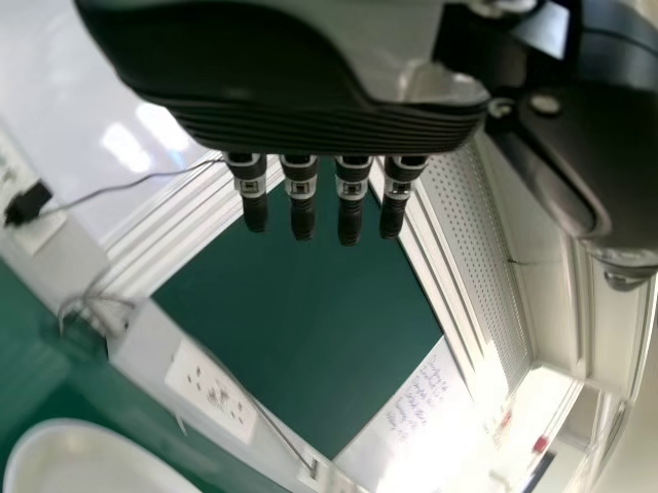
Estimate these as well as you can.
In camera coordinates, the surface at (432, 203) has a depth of 938 mm.
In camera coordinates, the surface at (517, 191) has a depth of 1044 mm.
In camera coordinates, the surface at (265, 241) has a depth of 672 mm.
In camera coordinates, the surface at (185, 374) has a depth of 539 mm.
